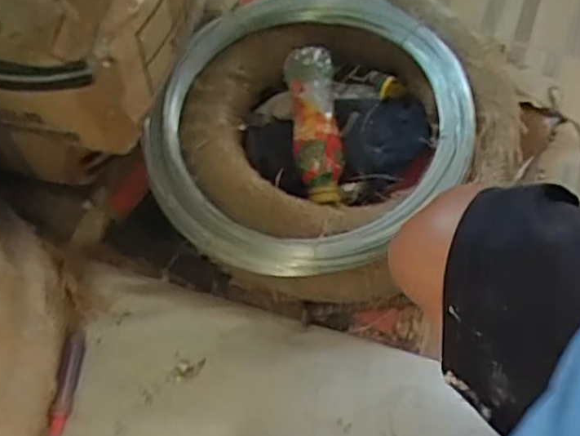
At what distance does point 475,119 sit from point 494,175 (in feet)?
0.221

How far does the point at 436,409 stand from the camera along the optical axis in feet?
2.180

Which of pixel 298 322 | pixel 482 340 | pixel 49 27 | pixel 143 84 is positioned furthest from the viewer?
pixel 298 322

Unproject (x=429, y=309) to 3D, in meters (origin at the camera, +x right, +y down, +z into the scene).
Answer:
(0.109, 0.072, 0.505)

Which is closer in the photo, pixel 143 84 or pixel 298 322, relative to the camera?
pixel 143 84

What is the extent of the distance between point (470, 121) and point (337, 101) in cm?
17.4

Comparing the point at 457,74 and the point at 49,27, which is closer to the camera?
the point at 49,27

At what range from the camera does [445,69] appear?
2.368ft

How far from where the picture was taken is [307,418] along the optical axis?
670 millimetres

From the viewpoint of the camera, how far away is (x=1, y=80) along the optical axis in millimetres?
585

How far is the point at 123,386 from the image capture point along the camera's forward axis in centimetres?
69.4

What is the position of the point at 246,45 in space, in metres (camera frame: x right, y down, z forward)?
(-0.053, -0.212, 0.801)

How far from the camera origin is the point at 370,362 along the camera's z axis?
0.689 metres

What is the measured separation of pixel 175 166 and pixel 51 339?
221mm

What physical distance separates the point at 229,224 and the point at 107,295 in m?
0.177

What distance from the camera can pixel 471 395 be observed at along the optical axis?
1.581ft

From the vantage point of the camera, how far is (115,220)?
80.4cm

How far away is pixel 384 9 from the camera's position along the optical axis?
2.506ft

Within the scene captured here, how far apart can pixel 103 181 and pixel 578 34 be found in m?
0.707

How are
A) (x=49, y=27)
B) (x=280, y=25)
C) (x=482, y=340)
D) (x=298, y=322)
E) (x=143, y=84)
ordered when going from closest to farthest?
(x=482, y=340) → (x=49, y=27) → (x=143, y=84) → (x=298, y=322) → (x=280, y=25)

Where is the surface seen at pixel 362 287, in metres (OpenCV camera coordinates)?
(0.079, 0.075, 0.701)

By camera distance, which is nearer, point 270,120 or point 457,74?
point 457,74

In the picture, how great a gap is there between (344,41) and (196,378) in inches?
17.65
